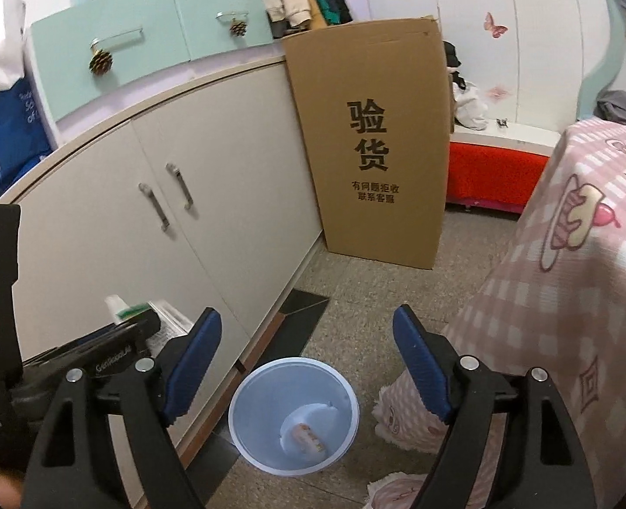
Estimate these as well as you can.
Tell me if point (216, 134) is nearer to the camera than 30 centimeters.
No
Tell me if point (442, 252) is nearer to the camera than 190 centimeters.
Yes
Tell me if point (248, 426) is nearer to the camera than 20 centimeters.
No
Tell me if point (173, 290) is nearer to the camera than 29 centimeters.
No
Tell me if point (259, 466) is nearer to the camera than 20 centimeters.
No
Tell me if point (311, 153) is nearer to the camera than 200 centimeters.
Yes
